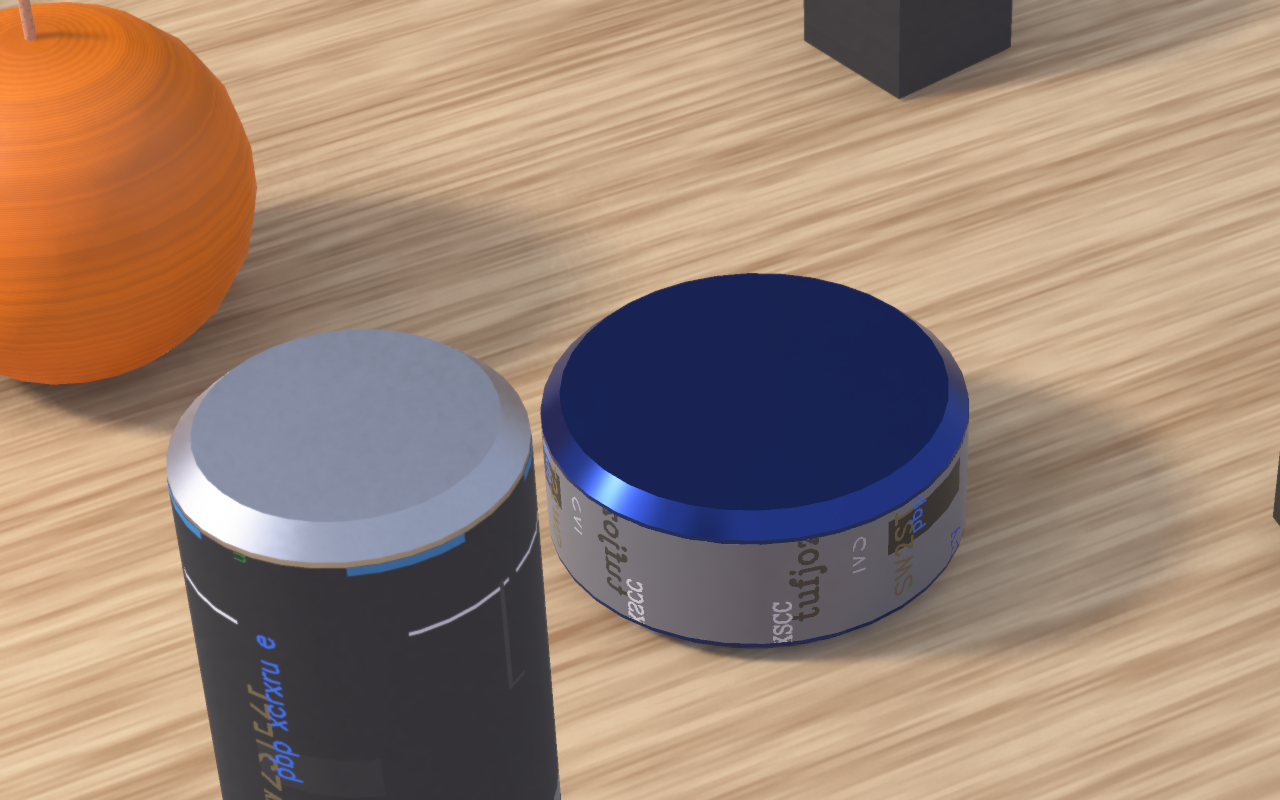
Estimate how far the can located at (756, 460) lies from the surface at (490, 441) in the physical scene.
1) 23.1 centimetres 2) 15.8 centimetres
Answer: 2
I need to know: is the surface at (438, 570) nearer the camera than the can located at (756, 460) is?
1) No 2) Yes
Answer: 2
How far away does the surface at (667, 468) sit from the point where this was shot?
1) 8.4 centimetres 2) 30.9 centimetres 3) 59.3 centimetres 4) 16.1 centimetres
Answer: 3
Checking: how far is the surface at (913, 653) from the surface at (706, 34)?
1) 23.7 centimetres 2) 36.4 centimetres 3) 86.4 centimetres 4) 56.1 centimetres
Answer: 1
What's the range from the camera to the surface at (490, 441)?
1) 63.5 centimetres 2) 30.9 centimetres 3) 44.3 centimetres
Answer: 3
Work out which of the surface at (874, 334) and the surface at (706, 34) is closer to the camera.
1) the surface at (874, 334) 2) the surface at (706, 34)
Answer: 1
